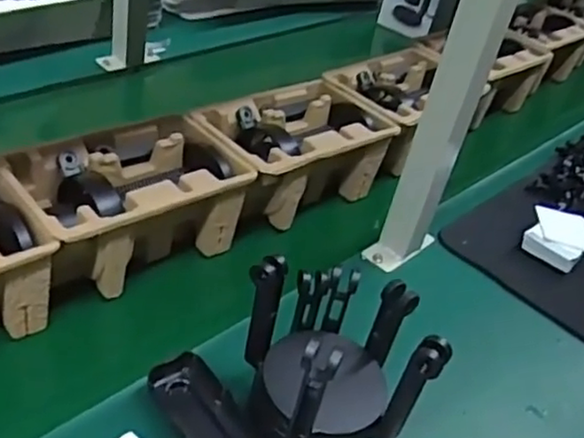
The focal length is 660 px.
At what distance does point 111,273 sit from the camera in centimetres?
62.8

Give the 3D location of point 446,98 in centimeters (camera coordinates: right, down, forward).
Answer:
(15.3, -11.9, 66.8)

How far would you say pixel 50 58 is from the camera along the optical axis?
3.351 ft

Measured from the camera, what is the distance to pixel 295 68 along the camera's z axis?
141.8cm

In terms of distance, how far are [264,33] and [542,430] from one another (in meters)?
0.971

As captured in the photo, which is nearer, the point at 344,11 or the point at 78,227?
the point at 78,227

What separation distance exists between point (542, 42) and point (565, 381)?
69.0cm

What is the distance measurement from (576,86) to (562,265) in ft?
2.671

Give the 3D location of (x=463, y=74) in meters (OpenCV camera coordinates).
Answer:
(0.163, -0.139, 0.644)

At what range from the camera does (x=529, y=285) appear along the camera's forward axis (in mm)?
791

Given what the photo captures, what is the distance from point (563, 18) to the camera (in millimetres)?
1337

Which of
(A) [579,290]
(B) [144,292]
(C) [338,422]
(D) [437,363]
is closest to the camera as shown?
(D) [437,363]

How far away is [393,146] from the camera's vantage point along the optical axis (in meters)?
0.861

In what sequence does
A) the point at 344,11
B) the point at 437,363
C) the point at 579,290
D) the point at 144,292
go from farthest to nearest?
1. the point at 344,11
2. the point at 579,290
3. the point at 144,292
4. the point at 437,363

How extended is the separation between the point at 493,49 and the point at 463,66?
31 mm

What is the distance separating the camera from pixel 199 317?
0.741m

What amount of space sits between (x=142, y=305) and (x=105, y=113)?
0.473 meters

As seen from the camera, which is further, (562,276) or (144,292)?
(562,276)

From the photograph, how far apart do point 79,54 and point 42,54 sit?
0.232 feet

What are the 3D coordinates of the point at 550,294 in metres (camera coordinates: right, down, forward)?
(0.301, 0.088, 0.790)

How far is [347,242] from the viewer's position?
851mm

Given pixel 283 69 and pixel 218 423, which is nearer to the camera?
pixel 218 423

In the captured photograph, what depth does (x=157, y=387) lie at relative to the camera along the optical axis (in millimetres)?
559
